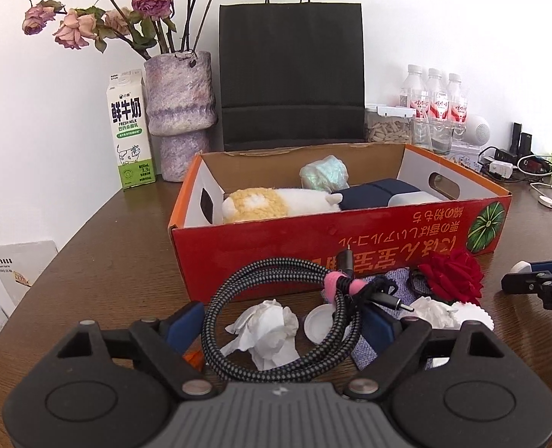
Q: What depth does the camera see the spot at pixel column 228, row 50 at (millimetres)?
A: 420
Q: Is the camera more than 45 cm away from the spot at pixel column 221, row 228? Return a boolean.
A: False
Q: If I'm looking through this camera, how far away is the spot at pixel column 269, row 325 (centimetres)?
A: 14.2
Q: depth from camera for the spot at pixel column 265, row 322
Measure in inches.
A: 5.6
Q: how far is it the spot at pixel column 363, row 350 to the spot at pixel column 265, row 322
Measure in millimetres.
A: 72
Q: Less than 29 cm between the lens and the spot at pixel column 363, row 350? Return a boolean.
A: True
